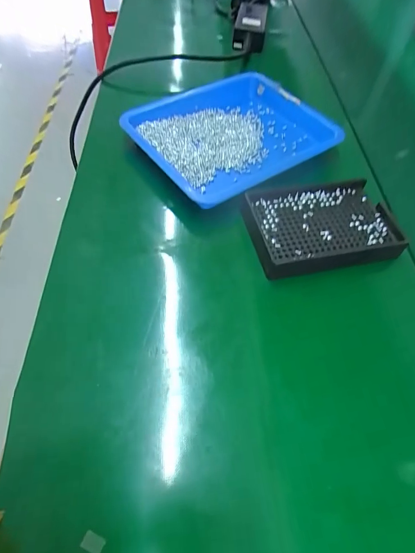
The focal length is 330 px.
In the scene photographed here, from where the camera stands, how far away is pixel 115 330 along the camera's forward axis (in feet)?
0.866

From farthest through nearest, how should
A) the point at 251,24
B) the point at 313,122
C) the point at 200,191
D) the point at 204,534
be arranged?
1. the point at 251,24
2. the point at 313,122
3. the point at 200,191
4. the point at 204,534

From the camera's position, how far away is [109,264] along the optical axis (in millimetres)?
298

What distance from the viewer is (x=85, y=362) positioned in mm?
250

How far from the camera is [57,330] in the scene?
0.260 metres

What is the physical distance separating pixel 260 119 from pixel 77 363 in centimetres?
37.4

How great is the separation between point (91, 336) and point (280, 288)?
166mm

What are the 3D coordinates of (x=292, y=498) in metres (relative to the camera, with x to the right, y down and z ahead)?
(0.054, 0.143, 0.214)

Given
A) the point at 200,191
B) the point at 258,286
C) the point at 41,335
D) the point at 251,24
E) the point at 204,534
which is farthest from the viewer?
the point at 251,24

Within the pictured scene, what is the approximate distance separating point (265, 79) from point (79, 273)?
0.383m

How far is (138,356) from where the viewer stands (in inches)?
10.00

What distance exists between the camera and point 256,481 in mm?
219

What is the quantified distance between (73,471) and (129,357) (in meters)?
0.079

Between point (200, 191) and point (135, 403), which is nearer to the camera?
point (135, 403)

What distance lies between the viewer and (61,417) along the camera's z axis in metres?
0.229

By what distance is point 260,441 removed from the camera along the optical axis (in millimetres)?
231

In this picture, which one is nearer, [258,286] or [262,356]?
[262,356]

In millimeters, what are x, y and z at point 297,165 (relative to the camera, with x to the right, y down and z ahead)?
(106, -131, 392)

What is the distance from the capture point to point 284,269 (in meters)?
0.293

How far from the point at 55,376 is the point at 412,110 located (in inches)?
39.65

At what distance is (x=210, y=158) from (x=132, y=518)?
33.6 centimetres

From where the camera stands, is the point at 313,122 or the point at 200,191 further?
the point at 313,122

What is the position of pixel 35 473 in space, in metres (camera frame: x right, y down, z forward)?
(-0.108, 0.124, 0.209)
